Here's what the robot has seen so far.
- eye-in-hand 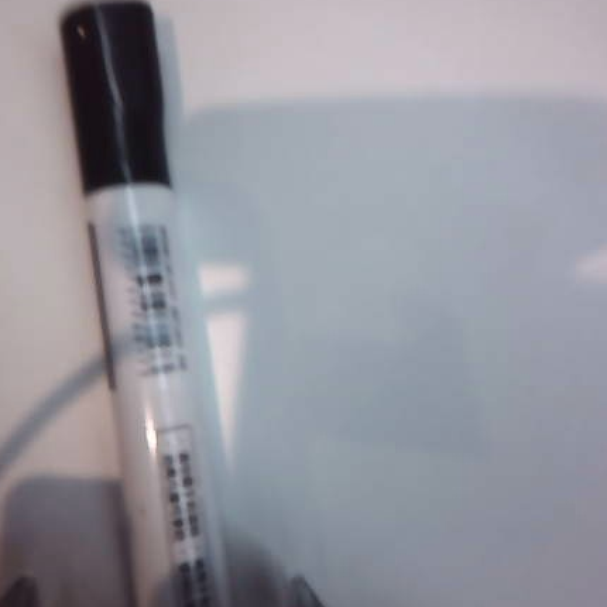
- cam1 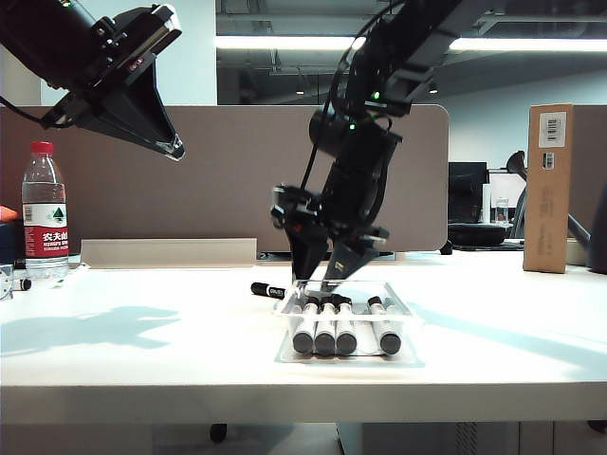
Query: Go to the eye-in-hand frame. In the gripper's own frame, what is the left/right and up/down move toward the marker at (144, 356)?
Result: 0.1 inches left; 1.1 inches up
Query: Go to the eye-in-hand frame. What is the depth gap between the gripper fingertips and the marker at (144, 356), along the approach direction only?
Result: 0.7 inches
